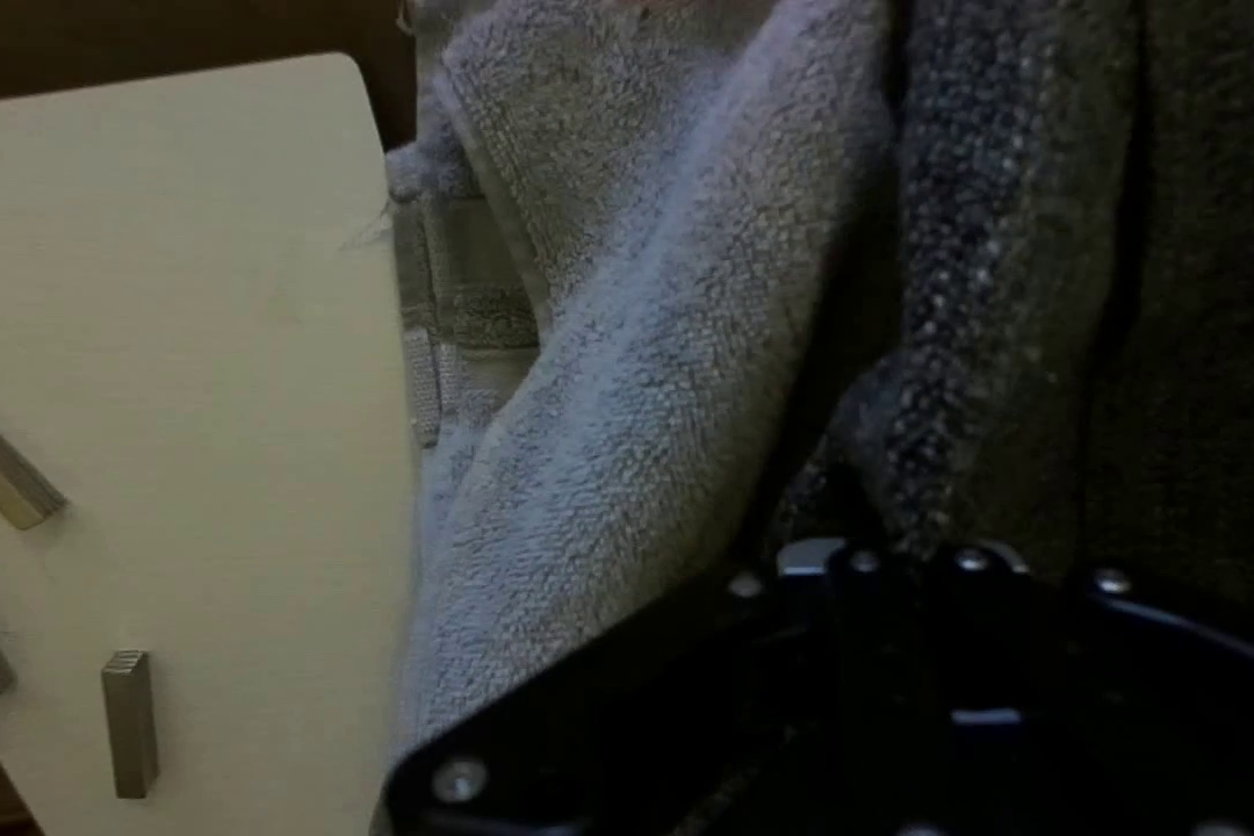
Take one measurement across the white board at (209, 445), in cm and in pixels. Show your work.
Physical span ≈ 12.8 cm
Edge pixels: (13, 445), (409, 445)
Span in pixels = 409 - 13 = 396 px
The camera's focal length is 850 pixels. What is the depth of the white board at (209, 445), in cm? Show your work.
Distance from the camera = focal length × physical span / span in pixels = 850 × 12.8 / 396 = 27.5 cm
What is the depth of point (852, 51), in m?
0.166
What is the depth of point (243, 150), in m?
0.251
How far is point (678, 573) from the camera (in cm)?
18.4
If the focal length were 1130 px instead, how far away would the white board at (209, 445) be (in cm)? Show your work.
Distance from the camera = focal length × physical span / span in pixels = 1130 × 12.8 / 396 = 36.5 cm
